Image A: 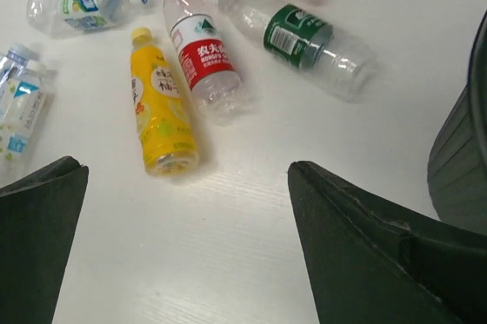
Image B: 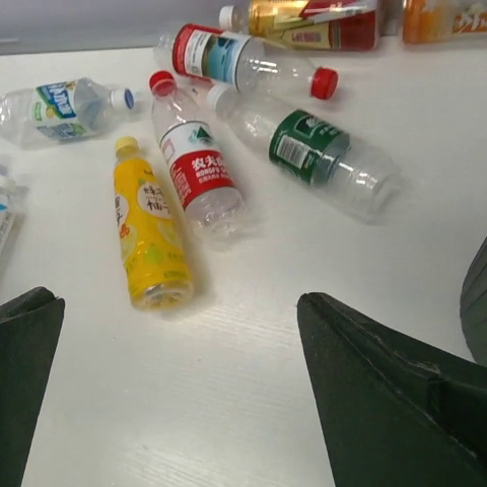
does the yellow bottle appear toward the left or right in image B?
left
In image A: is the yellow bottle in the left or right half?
left
